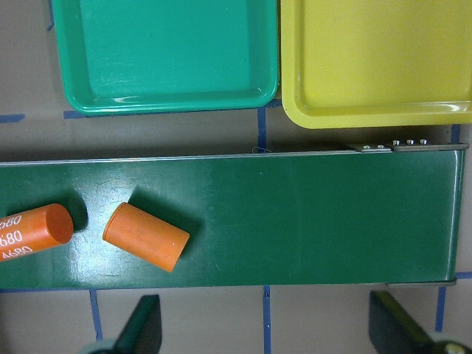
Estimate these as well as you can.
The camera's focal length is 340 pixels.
Question: Teleop here, how wide is the orange plastic cylinder at column 133, row 230 so I can set the jaws?
Answer: ~4.6 cm

Question: Let me know the length of the orange plastic cylinder at column 133, row 230.
Answer: ~8.2 cm

